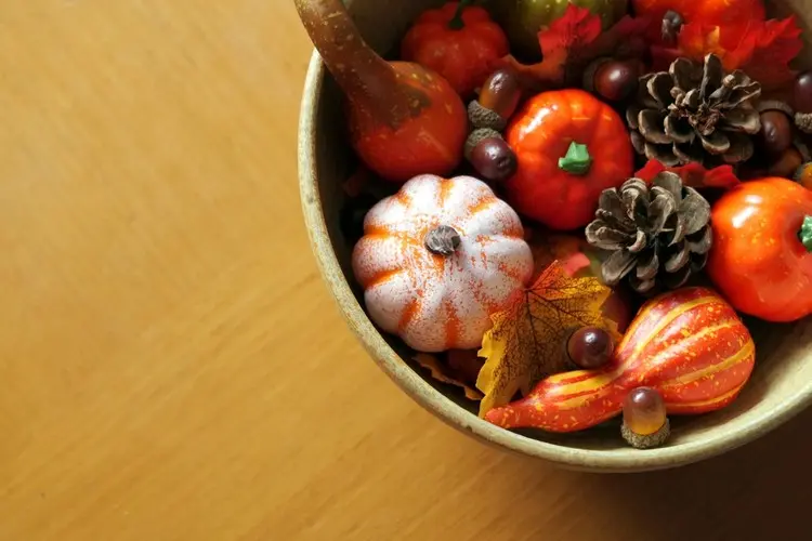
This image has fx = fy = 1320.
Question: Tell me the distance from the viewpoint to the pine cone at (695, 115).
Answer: It's roughly 607 millimeters from the lens.

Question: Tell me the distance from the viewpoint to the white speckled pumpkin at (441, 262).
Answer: It's roughly 579 millimeters from the lens.

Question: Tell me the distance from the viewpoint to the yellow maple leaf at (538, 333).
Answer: It's roughly 602 millimeters from the lens.

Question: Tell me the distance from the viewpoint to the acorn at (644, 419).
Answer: It's roughly 571 millimeters from the lens.

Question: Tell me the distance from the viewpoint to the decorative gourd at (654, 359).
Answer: It's roughly 590 millimeters from the lens.

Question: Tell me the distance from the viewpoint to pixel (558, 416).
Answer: It's roughly 582 millimeters from the lens.

